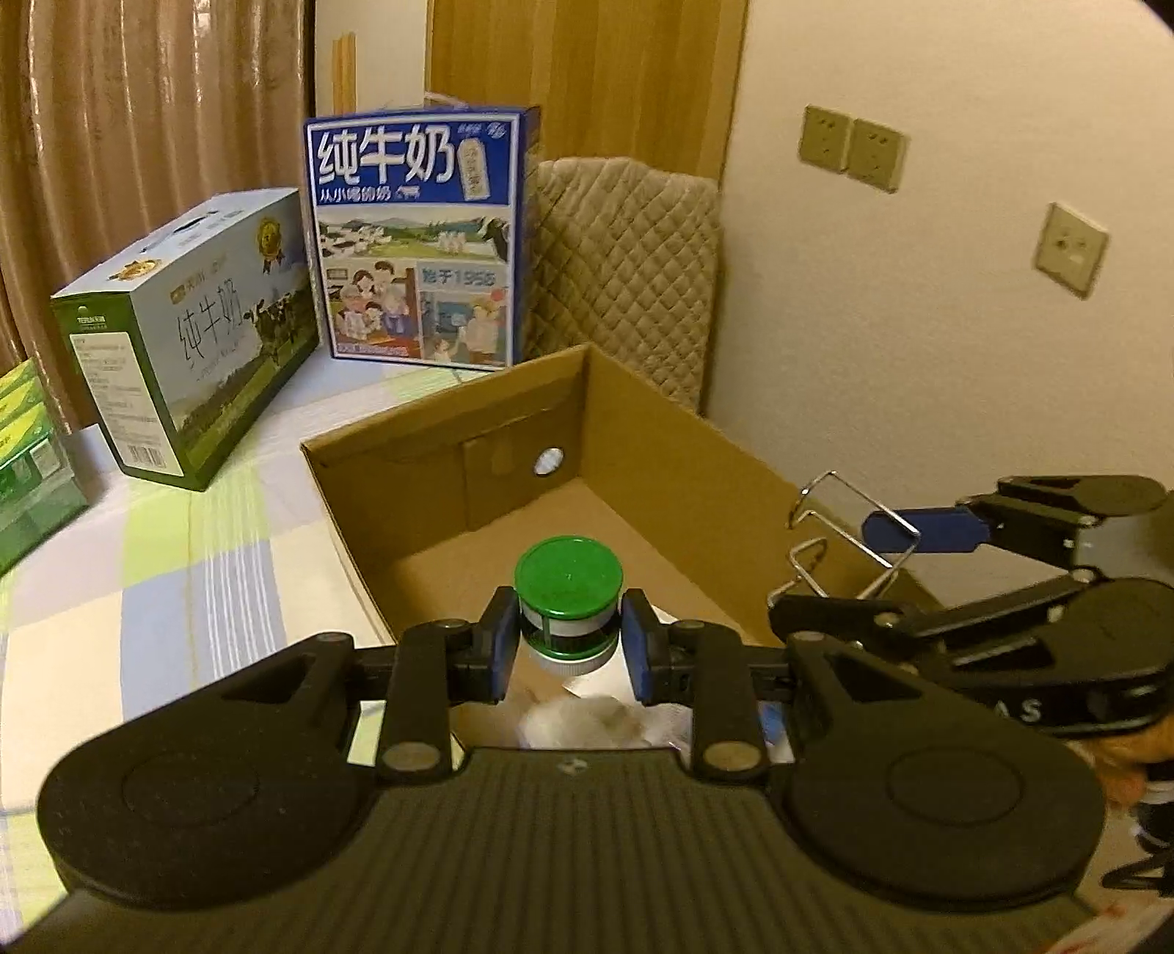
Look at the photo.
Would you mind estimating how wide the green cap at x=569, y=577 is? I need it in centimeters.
The green cap at x=569, y=577: about 2.8 centimeters.
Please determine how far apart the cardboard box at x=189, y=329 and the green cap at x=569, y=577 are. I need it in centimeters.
The distance is about 41.4 centimeters.
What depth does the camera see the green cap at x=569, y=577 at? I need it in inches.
The depth is 5.6 inches.
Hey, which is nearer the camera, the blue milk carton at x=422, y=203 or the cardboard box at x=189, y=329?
Looks like the cardboard box.
